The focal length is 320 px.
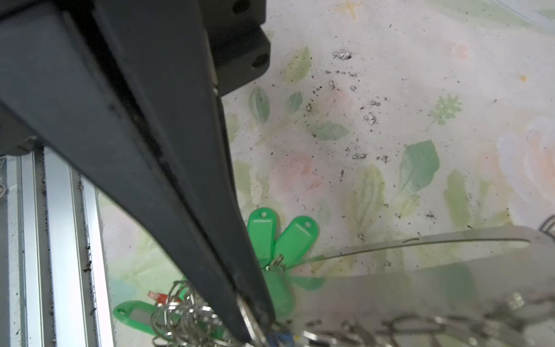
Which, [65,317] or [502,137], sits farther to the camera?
[502,137]

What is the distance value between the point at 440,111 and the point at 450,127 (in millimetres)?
16

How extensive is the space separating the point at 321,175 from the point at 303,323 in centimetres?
18.4

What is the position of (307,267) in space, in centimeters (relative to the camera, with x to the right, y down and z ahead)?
(2.3, 6.7, 24.1)

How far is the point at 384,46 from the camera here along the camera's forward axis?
308 mm

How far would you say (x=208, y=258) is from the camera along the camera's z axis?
73mm

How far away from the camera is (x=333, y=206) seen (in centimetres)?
25.6

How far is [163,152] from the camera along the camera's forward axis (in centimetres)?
7.0

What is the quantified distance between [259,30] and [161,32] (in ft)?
0.187

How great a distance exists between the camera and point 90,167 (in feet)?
0.215

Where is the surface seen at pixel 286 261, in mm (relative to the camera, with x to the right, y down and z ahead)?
(8, 62, 240)

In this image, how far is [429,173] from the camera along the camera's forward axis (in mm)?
261

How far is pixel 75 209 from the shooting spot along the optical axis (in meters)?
0.268

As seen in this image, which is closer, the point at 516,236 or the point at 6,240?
the point at 516,236

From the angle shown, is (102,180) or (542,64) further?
(542,64)

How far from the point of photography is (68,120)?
0.064 meters

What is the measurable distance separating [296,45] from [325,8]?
2.20 inches

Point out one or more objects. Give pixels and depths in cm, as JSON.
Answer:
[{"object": "keys", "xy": [287, 343], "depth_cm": 8.4}]
